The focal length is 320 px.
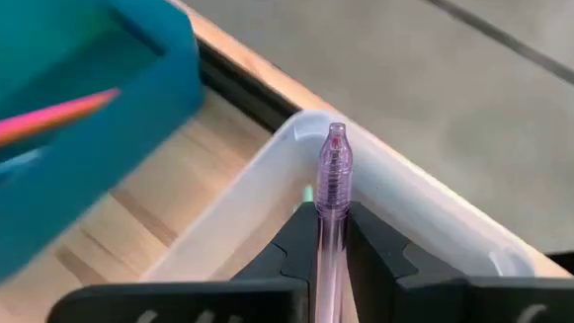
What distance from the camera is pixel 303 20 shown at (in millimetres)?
1062

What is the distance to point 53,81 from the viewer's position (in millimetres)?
233

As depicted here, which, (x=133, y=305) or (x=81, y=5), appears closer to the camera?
(x=133, y=305)

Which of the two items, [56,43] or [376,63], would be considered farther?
[376,63]

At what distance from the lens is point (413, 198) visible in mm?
157

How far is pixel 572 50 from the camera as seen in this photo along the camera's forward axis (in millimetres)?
1031

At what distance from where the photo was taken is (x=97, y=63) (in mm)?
240

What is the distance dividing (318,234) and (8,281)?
0.639 feet

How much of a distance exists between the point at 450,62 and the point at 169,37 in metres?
1.038

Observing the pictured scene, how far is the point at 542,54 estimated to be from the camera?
1027 millimetres

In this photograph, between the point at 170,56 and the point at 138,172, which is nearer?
the point at 170,56

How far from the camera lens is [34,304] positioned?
0.180m

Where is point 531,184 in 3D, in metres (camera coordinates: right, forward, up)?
(0.675, 0.843, -0.063)

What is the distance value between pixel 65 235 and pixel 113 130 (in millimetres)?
78

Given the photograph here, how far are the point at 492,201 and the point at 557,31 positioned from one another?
0.732 meters

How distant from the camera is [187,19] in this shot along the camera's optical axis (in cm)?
16.8

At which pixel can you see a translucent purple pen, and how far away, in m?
(331,197), 0.094 m

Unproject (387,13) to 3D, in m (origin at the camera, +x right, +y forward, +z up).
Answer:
(0.352, 1.092, 0.516)
